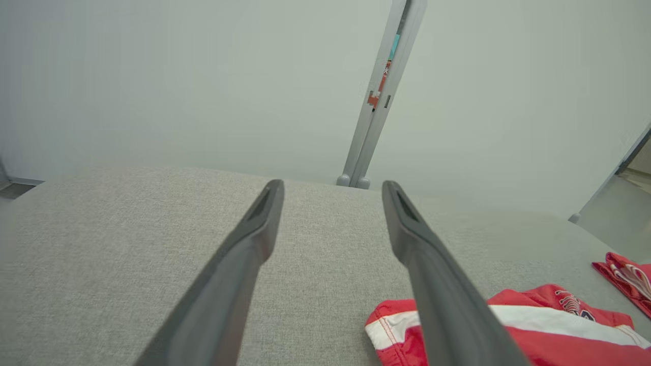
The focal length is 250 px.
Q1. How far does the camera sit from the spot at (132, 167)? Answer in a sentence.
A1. The depth is 37.9 centimetres.

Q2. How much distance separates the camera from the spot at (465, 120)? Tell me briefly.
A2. Close to 72.7 centimetres.

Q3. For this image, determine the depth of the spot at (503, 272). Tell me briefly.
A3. Maybe 33.6 centimetres.

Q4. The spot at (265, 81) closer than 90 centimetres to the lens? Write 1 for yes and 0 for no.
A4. 1

